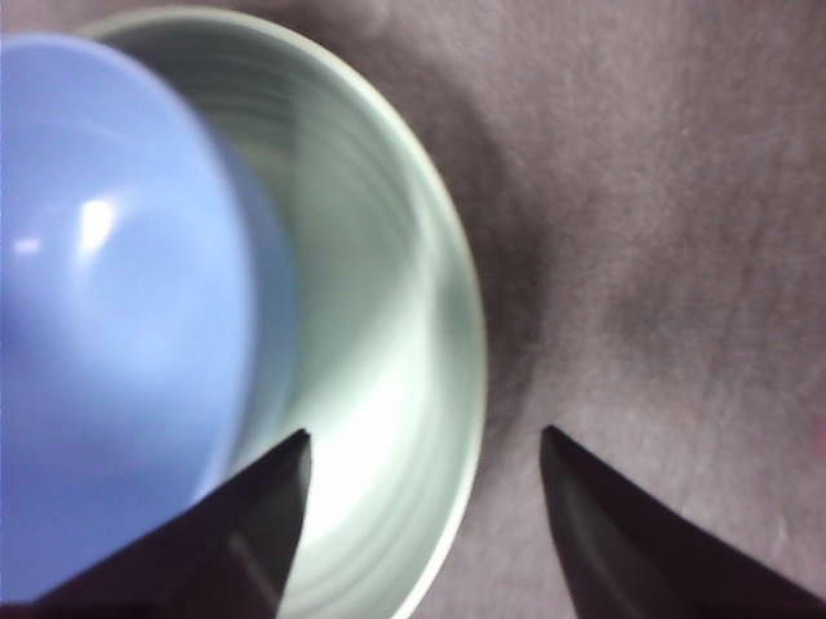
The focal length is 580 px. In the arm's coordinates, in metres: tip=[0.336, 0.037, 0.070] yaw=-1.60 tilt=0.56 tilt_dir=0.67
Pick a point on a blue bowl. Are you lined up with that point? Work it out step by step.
Blue bowl: at (150, 286)
Going straight down, the gripper lands at: (459, 432)
Offset right in the image ≈ -0.111 m
Offset up in the image ≈ 0.039 m
Image right, in the arm's axes = (cos(yaw), sin(yaw)) = (cos(-1.60), sin(-1.60)) = (-0.029, -1.000)
Image up, in the arm's axes = (-sin(yaw), cos(yaw)) = (1.000, -0.029)
Move = offset right × image right + offset up × image up = -0.111 × (-0.029, -1.000) + 0.039 × (1.000, -0.029) = (0.042, 0.110) m
Goal = tip + move = (0.336, 0.037) + (0.042, 0.110) = (0.378, 0.147) m
Distance to move = √(0.042² + 0.110²) = 0.118 m
Lined up (within 0.02 m)? 0.118 ≥ 0.02, so no
